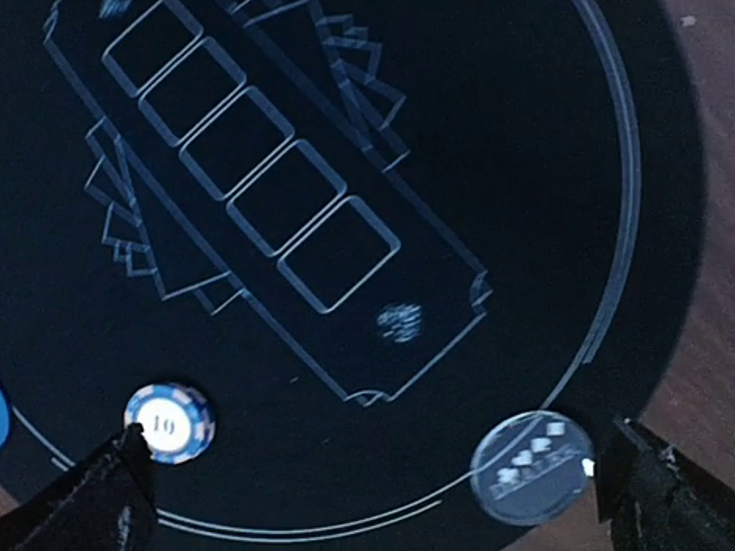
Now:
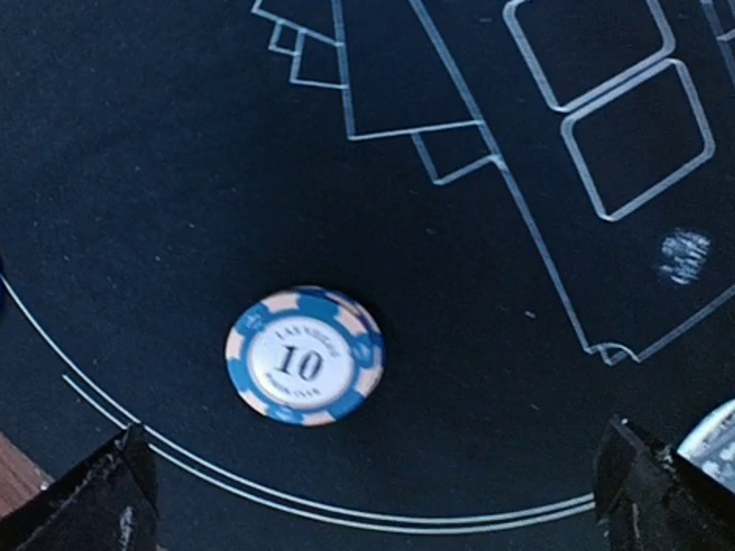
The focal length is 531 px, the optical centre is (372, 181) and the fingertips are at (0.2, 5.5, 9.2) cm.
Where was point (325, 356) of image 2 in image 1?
[175, 419]
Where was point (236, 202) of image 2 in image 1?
[116, 343]
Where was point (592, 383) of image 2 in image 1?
[360, 420]
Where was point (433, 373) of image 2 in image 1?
[247, 425]
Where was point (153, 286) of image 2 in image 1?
[86, 396]
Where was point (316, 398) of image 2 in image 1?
[177, 445]
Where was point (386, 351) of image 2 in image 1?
[214, 415]
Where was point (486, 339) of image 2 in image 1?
[272, 399]
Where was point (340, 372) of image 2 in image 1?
[185, 427]
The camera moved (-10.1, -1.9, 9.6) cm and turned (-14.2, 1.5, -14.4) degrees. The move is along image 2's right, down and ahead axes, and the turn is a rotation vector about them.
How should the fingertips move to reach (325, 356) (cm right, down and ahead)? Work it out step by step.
Match in image 1: (175, 419)
Lens distortion: too large to triangulate
Depth ≈ 13.3 cm
Right of the camera = (x - centre x) · depth / focal length = (325 - 372) · 13.3 / 531 = -1.2 cm
Down from the camera = (y - centre y) · depth / focal length = (356 - 181) · 13.3 / 531 = 4.4 cm
From the fingertips = (right, down, depth) - fingertips = (-1.2, 4.4, 13.3) - (0.2, 5.5, 9.2) = (-1.4, -1.1, 4.1) cm
Is that point where the fingertips would close? no
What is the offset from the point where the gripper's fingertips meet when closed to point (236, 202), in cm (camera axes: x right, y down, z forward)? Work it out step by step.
Match in image 1: (116, 343)
Lens distortion: too large to triangulate
Depth ≈ 13.7 cm
Right of the camera = (x - centre x) · depth / focal length = (236 - 372) · 13.7 / 531 = -3.5 cm
Down from the camera = (y - centre y) · depth / focal length = (202 - 181) · 13.7 / 531 = 0.5 cm
From the fingertips = (right, down, depth) - fingertips = (-3.5, 0.5, 13.7) - (0.2, 5.5, 9.2) = (-3.7, -5.0, 4.5) cm
Is that point where the fingertips would close? no
